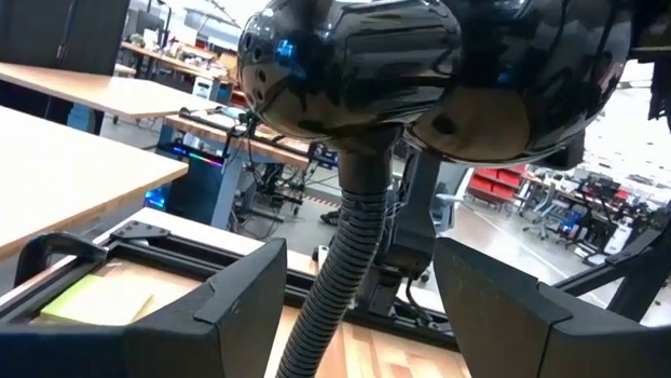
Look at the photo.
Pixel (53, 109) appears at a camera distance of 1.7 m.
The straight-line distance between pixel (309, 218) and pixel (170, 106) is 1.7 m.
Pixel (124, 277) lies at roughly 0.4 m from the camera.
